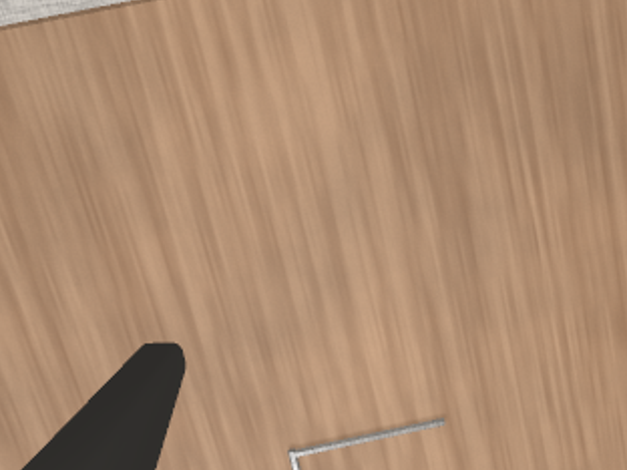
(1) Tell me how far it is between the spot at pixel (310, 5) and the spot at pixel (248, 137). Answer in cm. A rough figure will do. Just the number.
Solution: 6
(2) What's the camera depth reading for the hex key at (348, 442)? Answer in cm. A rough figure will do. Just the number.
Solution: 32
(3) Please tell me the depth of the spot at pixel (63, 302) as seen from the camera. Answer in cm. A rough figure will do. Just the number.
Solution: 32
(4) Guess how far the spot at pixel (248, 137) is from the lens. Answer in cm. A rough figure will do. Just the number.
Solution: 30
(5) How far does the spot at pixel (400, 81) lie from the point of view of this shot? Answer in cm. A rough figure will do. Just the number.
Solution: 30
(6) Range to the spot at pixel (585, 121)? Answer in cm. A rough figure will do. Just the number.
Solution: 30
